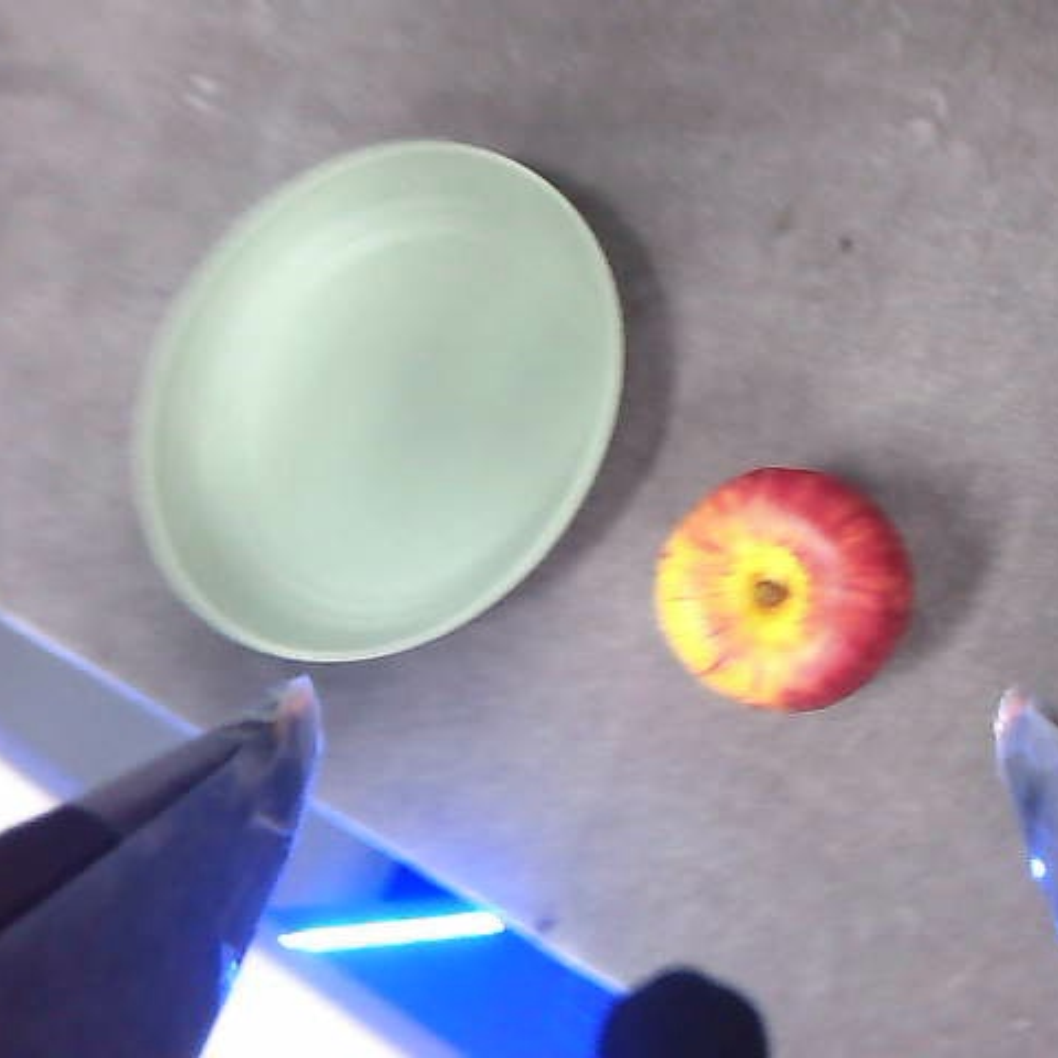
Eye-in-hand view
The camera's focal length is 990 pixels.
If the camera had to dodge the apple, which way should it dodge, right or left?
Left.
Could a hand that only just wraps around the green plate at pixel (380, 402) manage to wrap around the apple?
Yes.
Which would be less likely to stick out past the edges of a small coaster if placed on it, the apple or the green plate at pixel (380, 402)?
The apple.
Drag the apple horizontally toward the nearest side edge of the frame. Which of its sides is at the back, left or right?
Left.
